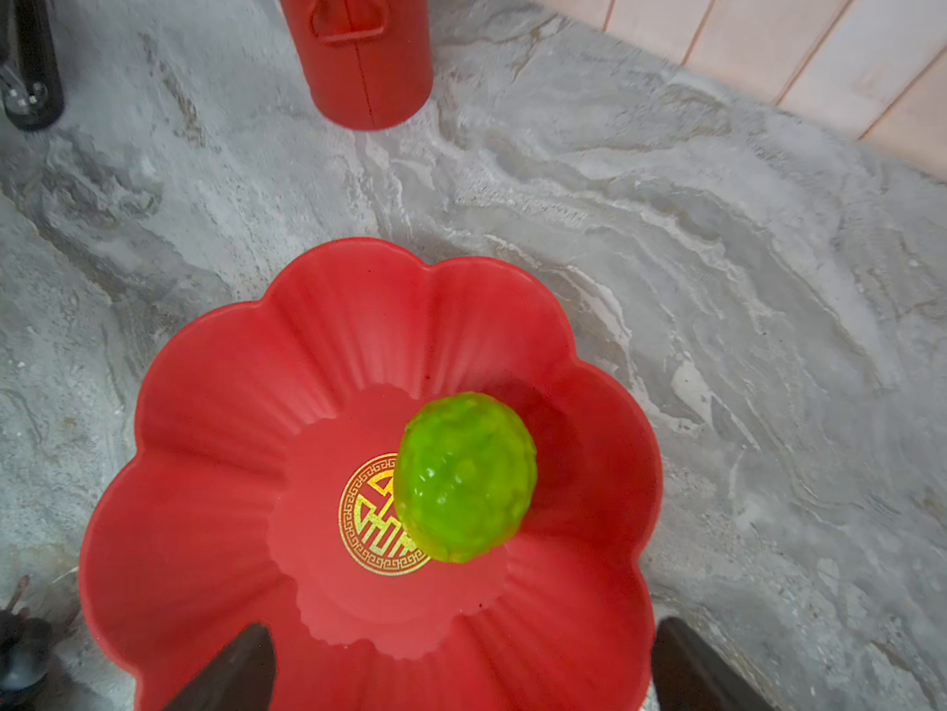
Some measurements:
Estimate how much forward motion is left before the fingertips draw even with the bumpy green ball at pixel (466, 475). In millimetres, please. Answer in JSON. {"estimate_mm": 84}
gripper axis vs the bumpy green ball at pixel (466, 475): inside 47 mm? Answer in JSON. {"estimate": true}
